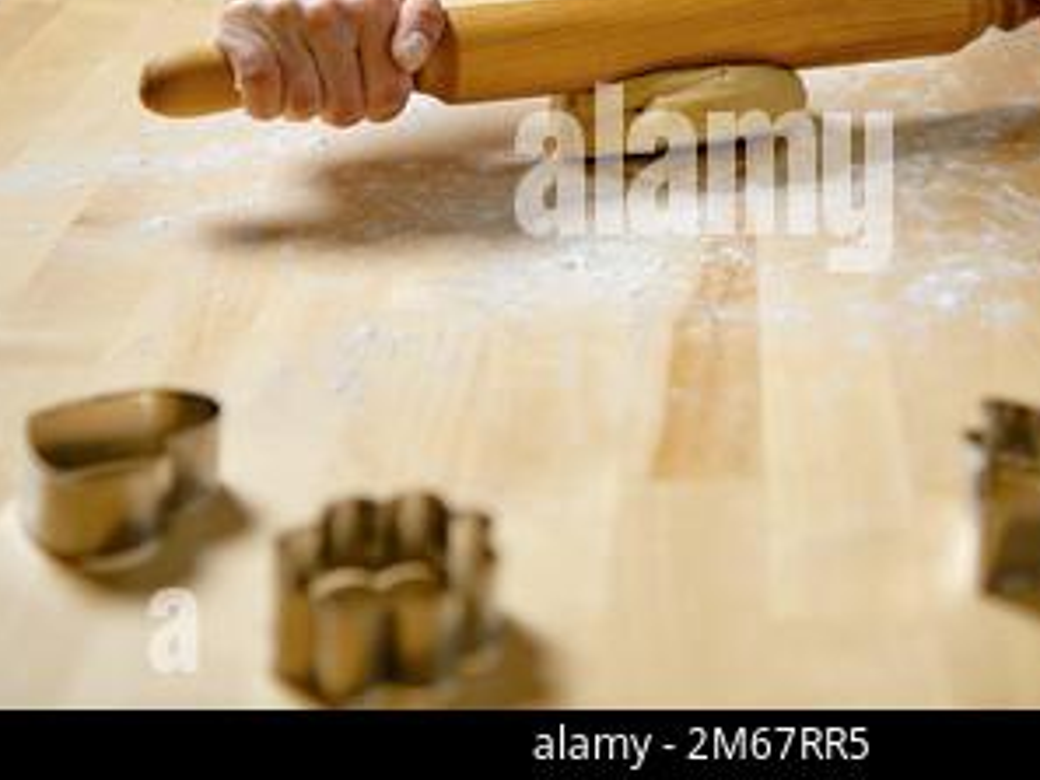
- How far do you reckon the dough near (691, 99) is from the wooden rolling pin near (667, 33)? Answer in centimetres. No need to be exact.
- 3 centimetres
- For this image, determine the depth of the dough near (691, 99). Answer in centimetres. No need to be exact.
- 144 centimetres
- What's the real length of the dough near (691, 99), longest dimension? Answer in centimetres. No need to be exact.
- 10 centimetres
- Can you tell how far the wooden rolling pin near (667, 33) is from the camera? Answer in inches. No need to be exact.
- 57 inches
